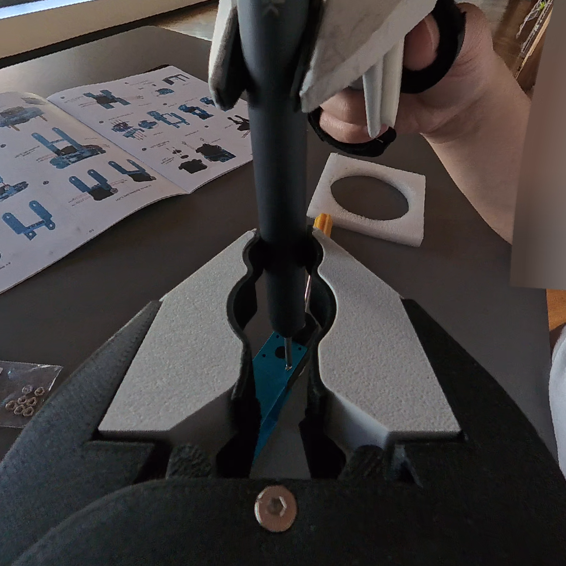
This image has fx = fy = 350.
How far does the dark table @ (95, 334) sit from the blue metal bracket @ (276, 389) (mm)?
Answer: About 144 mm, straight-line.
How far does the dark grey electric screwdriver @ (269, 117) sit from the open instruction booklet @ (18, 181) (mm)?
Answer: About 360 mm, straight-line.
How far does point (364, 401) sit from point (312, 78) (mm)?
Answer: About 70 mm, straight-line.
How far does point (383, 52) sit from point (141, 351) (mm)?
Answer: About 97 mm, straight-line.
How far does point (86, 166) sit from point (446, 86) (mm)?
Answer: About 336 mm, straight-line.
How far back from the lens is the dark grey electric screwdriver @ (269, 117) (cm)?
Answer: Looks like 8.8 cm.
